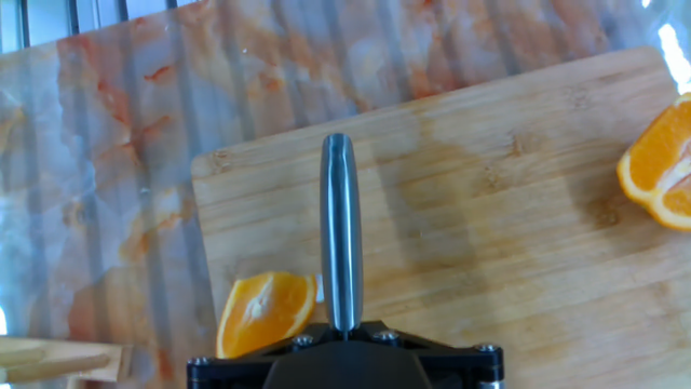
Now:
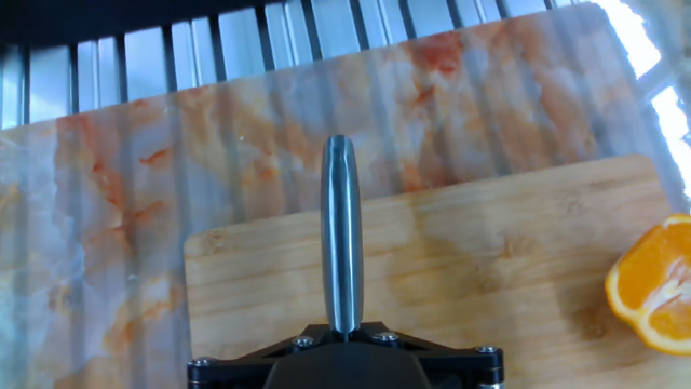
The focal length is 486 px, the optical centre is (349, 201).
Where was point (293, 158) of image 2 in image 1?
[298, 68]
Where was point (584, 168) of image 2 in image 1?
[595, 62]
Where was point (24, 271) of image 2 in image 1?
[36, 190]
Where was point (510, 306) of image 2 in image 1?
[521, 200]
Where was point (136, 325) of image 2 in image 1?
[151, 236]
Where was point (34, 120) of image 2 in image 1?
[34, 43]
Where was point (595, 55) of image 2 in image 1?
out of view
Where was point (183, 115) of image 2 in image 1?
[184, 30]
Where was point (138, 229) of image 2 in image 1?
[147, 144]
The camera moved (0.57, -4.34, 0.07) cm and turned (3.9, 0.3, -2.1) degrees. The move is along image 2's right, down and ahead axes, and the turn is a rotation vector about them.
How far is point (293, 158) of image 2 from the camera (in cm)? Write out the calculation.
Same point in image 1: (298, 68)
Lens distortion: small
Corrected for the turn = (298, 68) rotated by (-3.9, -0.3, 2.1) degrees = (301, 101)
Disparity in y = 101 - 158 = -57 px
Pixels from centre = 101 - 201 = -100 px
Depth = (focal length × move down - pixels from centre × move ahead) / disparity = (486 × (-4.34) - (-100) × 0.07) / (-57) = (-2109.24 - (-7)) / (-57) = -2102.24 / (-57) = 36.9 cm
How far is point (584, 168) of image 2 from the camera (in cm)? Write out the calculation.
Same point in image 1: (595, 62)
Lens distortion: small
Corrected for the turn = (595, 62) rotated by (-3.9, -0.3, 2.1) degrees = (592, 106)
Disparity in y = 106 - 168 = -62 px
Pixels from centre = 106 - 201 = -95 px
Depth = (focal length × move down - pixels from centre × move ahead) / disparity = (486 × (-4.34) - (-95) × 0.07) / (-62) = (-2109.24 - (-6.65)) / (-62) = -2102.59 / (-62) = 33.9 cm
